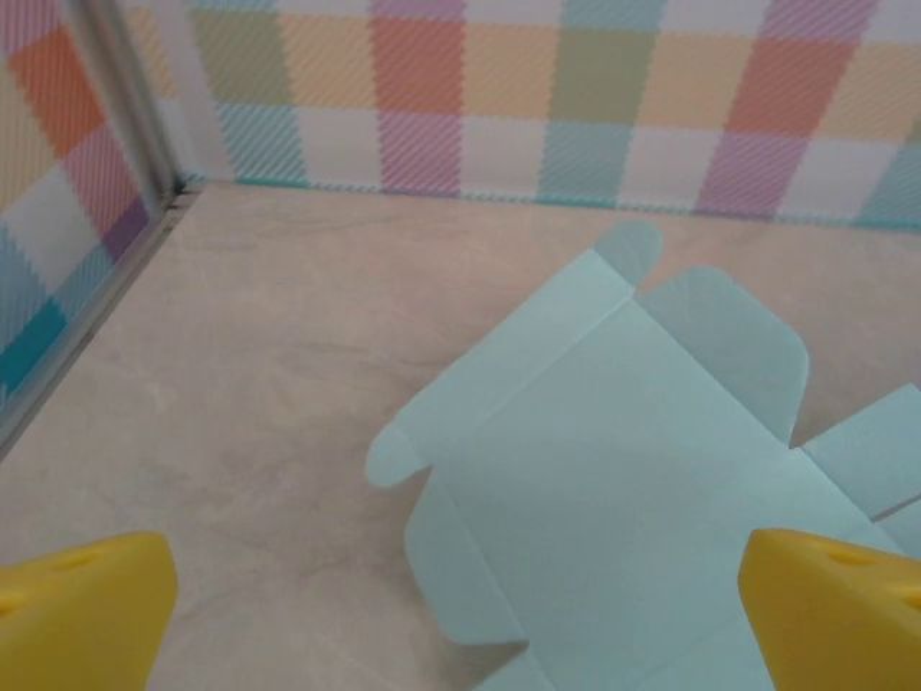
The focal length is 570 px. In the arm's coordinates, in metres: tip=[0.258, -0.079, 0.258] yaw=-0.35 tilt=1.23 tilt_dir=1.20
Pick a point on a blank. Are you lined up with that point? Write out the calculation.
Blank: at (633, 461)
Spot straight below the gripper: below the picture
Error right in the picture ≈ 0.087 m
Error up in the picture ≈ 0.101 m
Picture right, in the arm's axes = (cos(yaw), sin(yaw)) = (cos(-0.35), sin(-0.35)) = (0.939, -0.343)
Picture up, in the arm's axes = (-sin(yaw), cos(yaw)) = (0.343, 0.939)
Move = error right × picture right + error up × picture up = 0.087 × (0.939, -0.343) + 0.101 × (0.343, 0.939) = (0.116, 0.065) m
Target = tip + move = (0.258, -0.079) + (0.116, 0.065) = (0.374, -0.014) m
Distance to move = √(0.116² + 0.065²) = 0.133 m
Lined up (within 0.02 m)? 0.133 ≥ 0.02, so no
